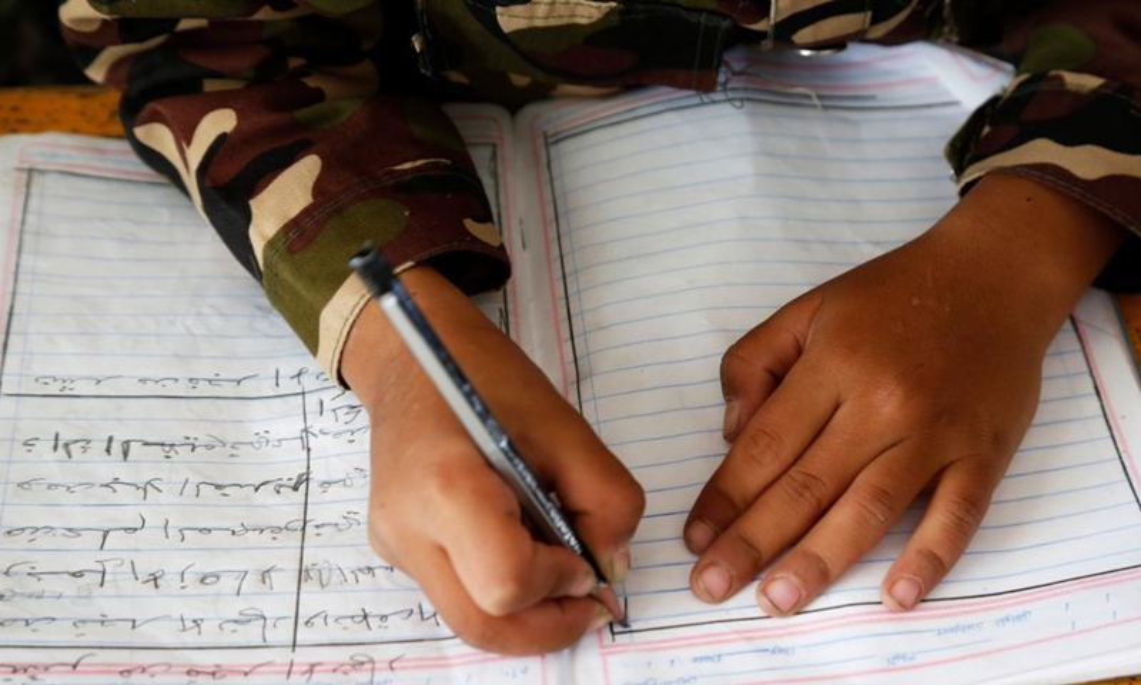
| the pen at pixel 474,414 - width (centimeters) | 0.8 |
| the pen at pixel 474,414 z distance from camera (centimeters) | 45.5 |
